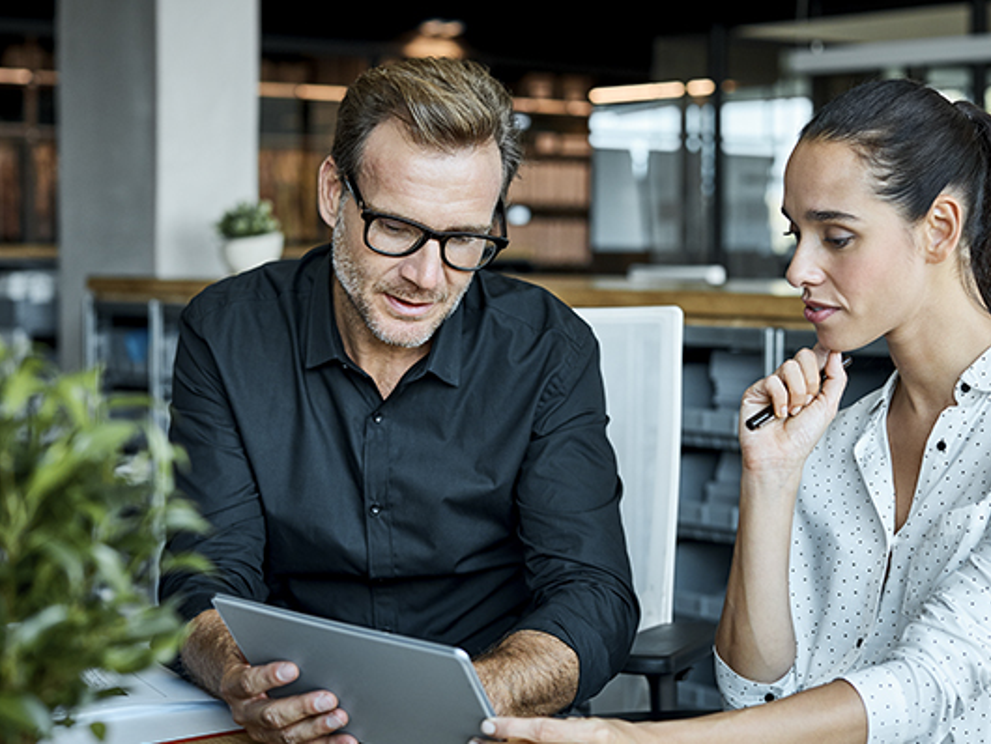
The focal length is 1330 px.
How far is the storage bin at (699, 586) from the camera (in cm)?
288.6
